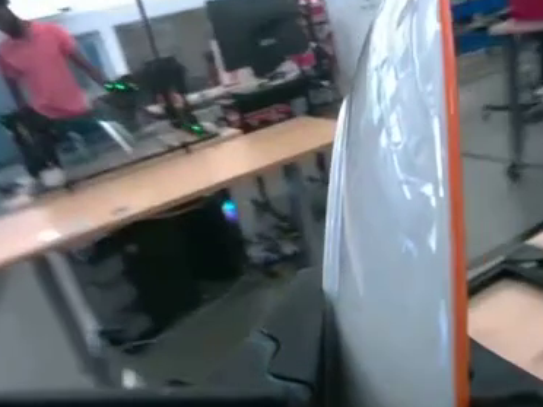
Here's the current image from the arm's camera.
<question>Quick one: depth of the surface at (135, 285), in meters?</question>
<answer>2.324 m</answer>
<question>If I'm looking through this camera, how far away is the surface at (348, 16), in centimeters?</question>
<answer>558.2 cm</answer>
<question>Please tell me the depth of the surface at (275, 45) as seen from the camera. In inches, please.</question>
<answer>115.7 in</answer>
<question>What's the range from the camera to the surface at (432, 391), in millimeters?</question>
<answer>56 mm</answer>
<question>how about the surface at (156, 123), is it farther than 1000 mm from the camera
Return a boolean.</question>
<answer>true</answer>
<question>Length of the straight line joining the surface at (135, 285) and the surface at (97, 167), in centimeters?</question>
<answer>61.4 cm</answer>
